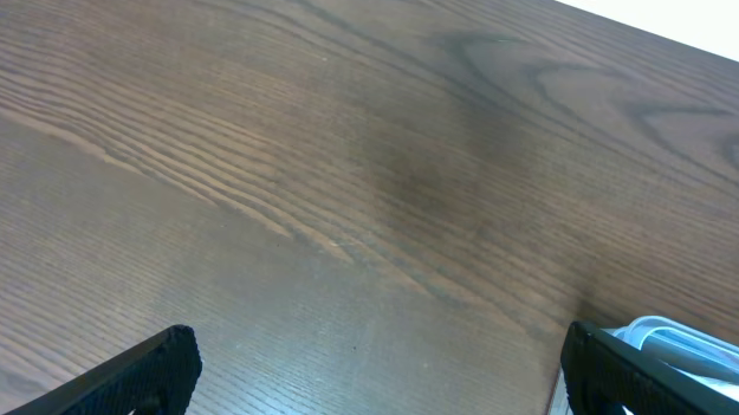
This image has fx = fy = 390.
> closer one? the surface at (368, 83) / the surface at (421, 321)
the surface at (421, 321)
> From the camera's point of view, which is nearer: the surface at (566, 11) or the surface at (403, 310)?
the surface at (403, 310)
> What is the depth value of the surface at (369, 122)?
37.4 cm
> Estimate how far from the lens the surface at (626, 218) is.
35.1 cm
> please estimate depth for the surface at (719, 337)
32.4 cm
